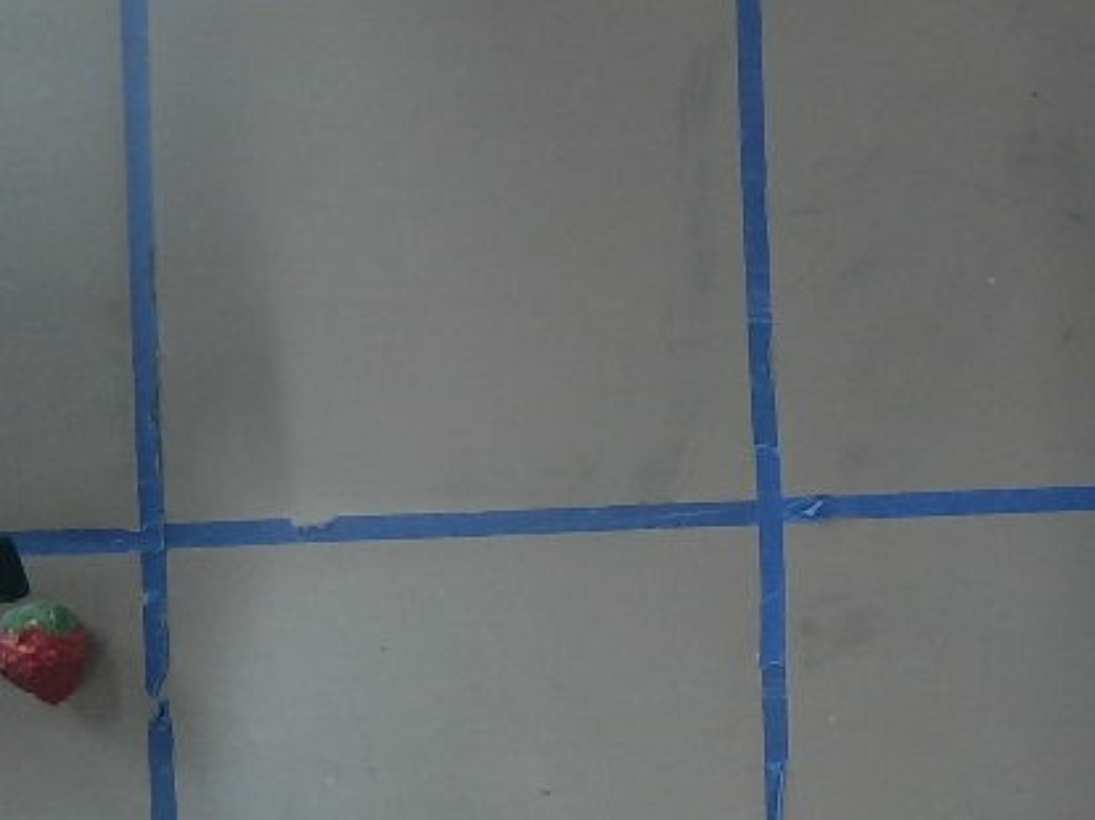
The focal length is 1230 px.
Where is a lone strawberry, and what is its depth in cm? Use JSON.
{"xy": [46, 652], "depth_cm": 45.4}
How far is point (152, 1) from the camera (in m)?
0.474
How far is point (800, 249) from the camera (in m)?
0.487
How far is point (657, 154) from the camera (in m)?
0.484
